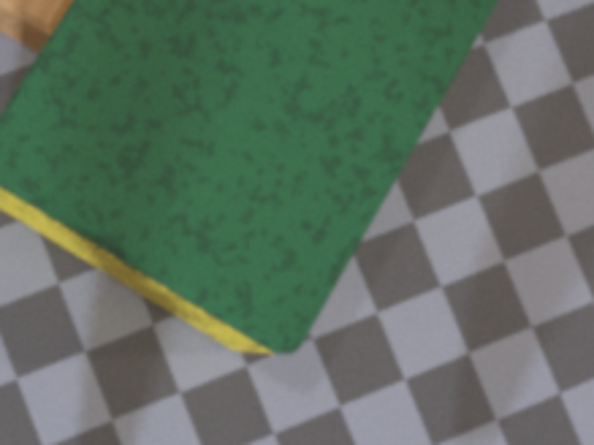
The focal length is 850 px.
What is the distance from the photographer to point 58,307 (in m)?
0.172

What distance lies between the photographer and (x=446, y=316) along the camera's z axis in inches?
7.74

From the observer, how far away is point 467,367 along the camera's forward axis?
19.6cm

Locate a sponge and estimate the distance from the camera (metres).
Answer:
(264,50), 0.152 metres

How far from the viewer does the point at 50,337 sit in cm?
17.1

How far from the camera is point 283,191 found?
0.491 ft

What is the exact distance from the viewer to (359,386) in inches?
7.44

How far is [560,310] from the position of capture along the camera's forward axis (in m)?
0.204

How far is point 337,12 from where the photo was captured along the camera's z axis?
0.157 meters
